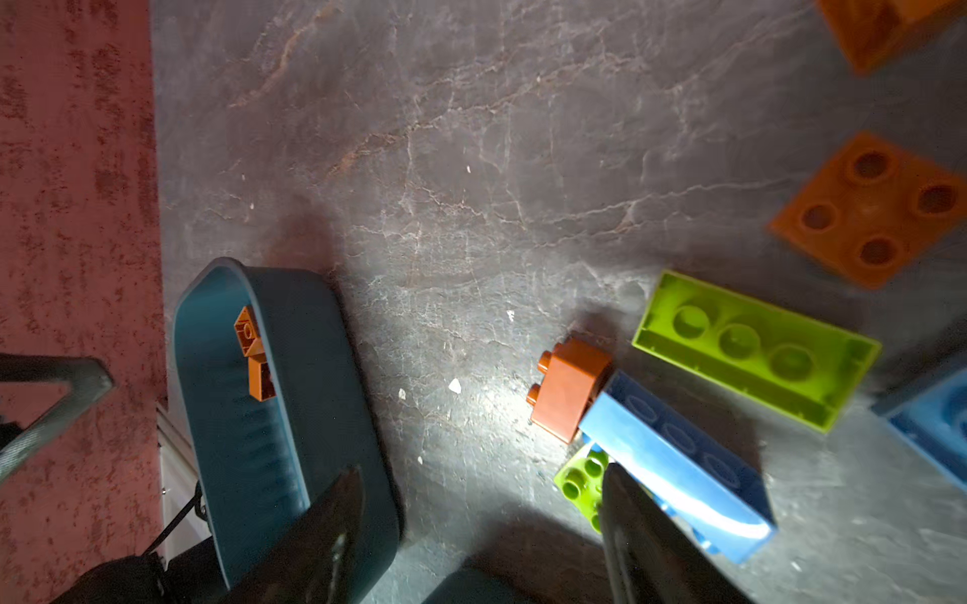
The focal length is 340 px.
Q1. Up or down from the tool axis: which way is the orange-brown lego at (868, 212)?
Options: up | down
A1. up

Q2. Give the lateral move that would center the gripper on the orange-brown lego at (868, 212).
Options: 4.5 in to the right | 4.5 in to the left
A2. 4.5 in to the right

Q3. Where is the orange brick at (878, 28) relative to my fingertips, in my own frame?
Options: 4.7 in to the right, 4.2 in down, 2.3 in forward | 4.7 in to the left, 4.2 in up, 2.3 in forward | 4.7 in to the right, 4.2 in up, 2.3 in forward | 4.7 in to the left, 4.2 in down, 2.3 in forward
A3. 4.7 in to the right, 4.2 in up, 2.3 in forward

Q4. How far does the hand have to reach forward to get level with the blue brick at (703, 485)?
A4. 0.6 in

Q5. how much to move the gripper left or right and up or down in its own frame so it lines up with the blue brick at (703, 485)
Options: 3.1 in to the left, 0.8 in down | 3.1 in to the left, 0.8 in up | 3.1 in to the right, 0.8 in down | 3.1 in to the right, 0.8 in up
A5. 3.1 in to the right, 0.8 in down

